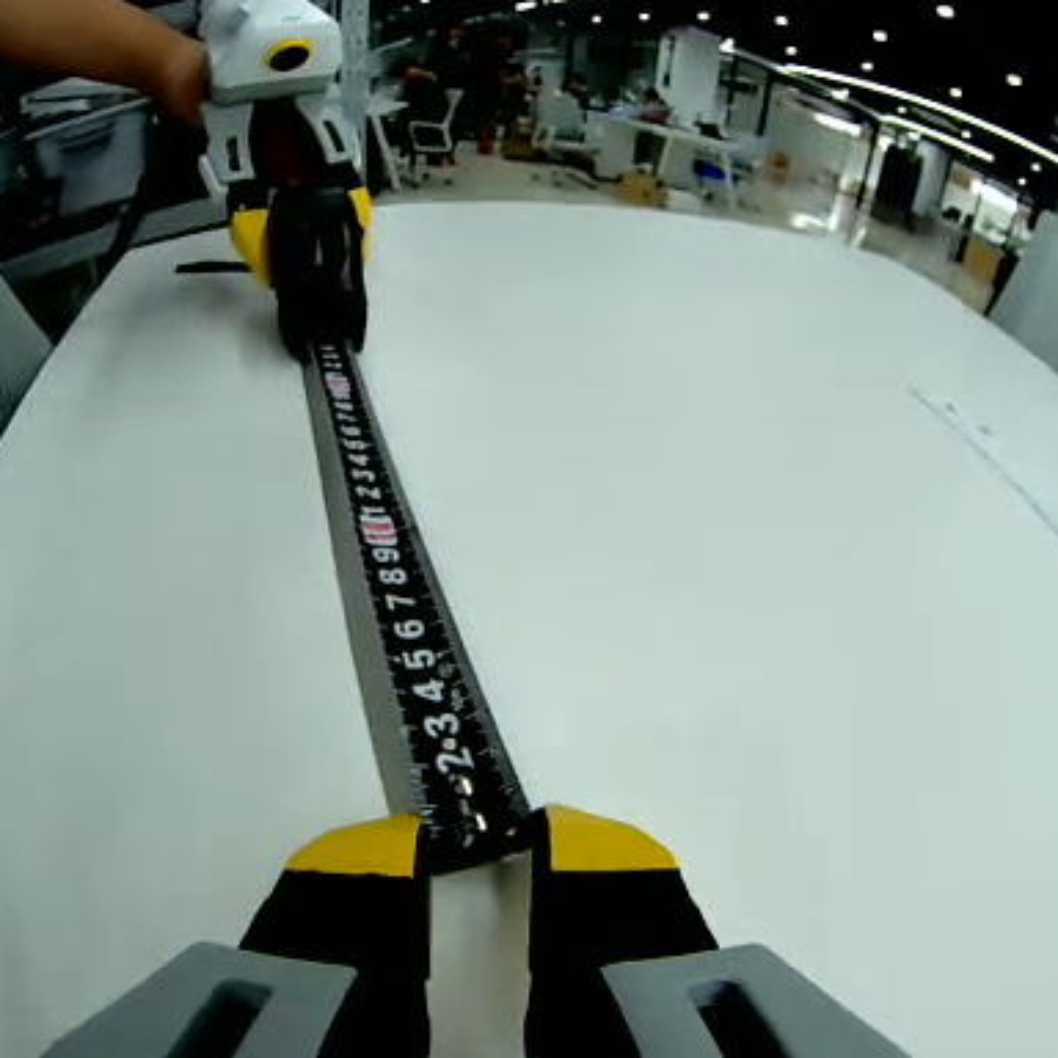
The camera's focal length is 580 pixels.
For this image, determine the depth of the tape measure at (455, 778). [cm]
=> 11.8 centimetres.
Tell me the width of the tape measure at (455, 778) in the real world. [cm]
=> 2.9 centimetres.
